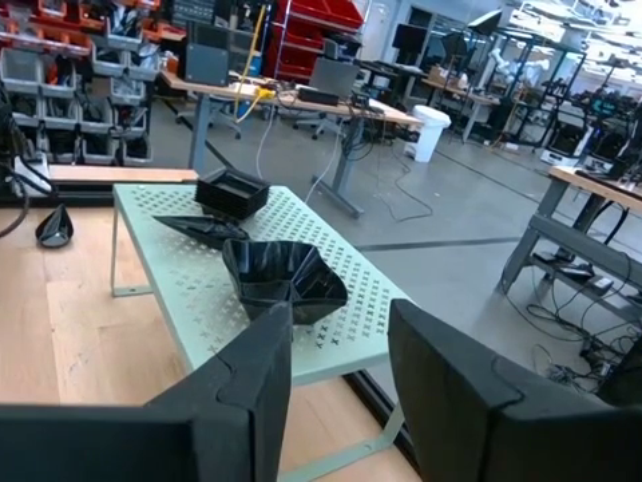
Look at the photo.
**depth from camera for the spot at column 570, row 230**
246 centimetres.

**Camera distance of the spot at column 14, row 269?**
53 centimetres.

**What is the distance between the spot at column 14, row 269 and the spot at column 619, row 51, measured point to point?**
605 centimetres.

**What's the distance from my viewpoint to the spot at column 134, row 83?**
206 centimetres.

**Range to the spot at column 528, row 64?**
529 centimetres.

